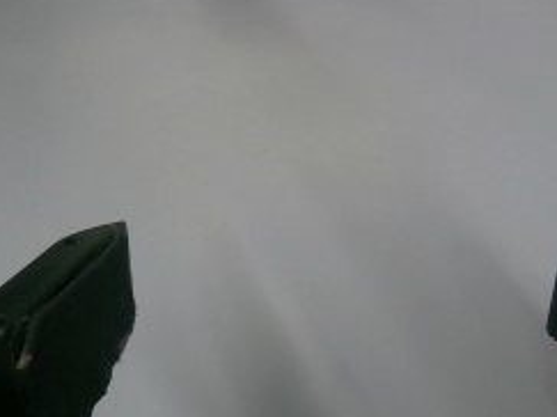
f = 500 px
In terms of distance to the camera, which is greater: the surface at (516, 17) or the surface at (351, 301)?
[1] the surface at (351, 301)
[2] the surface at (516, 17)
[2] the surface at (516, 17)
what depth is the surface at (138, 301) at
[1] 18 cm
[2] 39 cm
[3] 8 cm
[1] 18 cm
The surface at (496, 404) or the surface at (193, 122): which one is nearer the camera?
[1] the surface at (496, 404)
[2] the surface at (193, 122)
[1] the surface at (496, 404)
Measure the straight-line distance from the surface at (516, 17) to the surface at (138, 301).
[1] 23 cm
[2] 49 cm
[1] 23 cm
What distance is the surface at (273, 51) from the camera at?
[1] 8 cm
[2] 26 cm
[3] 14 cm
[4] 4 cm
[2] 26 cm
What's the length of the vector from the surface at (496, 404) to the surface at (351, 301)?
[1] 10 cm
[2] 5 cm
[2] 5 cm
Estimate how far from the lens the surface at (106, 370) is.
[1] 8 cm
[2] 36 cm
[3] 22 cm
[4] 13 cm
[1] 8 cm
